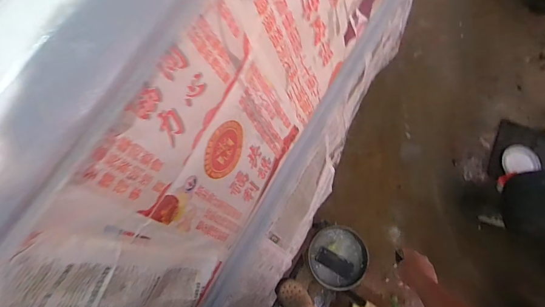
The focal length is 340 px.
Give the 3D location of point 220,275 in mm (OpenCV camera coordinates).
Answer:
(-105, 243, 684)

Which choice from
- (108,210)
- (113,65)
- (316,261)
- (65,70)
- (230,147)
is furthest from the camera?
(316,261)

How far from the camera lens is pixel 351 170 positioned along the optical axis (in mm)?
2415

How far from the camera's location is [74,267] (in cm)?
38.1

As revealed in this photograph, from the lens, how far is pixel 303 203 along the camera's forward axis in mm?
948

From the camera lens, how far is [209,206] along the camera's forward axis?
0.567 meters

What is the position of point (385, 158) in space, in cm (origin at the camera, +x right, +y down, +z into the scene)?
(78.6, 3.2, 237.6)

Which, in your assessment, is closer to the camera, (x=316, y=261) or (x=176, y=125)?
(x=176, y=125)

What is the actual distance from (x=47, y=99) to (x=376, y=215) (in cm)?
212.7

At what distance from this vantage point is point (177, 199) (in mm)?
488

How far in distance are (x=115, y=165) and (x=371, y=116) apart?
218.1 centimetres

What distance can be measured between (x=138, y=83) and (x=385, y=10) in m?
0.756

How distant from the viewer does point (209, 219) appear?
0.584 meters

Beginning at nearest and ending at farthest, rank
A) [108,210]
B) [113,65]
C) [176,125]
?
[113,65] → [108,210] → [176,125]

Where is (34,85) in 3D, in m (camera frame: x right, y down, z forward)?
(-0.211, -0.060, 0.303)

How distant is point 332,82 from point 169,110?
1.534 ft

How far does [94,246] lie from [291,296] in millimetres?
1167

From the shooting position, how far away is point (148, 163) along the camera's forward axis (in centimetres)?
42.3

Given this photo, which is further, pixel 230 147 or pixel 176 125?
pixel 230 147

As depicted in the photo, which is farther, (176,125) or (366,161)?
(366,161)

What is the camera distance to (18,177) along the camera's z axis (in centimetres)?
31.5

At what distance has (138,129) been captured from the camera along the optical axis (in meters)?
0.397

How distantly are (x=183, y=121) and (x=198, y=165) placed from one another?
0.244 ft
